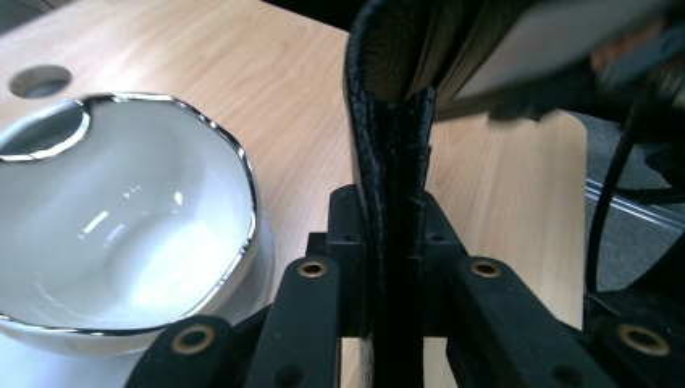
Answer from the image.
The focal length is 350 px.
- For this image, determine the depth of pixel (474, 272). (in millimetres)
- 70 mm.
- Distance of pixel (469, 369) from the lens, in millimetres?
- 66 mm.
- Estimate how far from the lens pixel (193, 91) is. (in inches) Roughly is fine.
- 14 in.
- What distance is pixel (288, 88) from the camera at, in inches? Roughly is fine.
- 14 in.
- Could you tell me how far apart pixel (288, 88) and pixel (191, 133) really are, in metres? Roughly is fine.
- 0.17 m.
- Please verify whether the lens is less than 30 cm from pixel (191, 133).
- Yep.
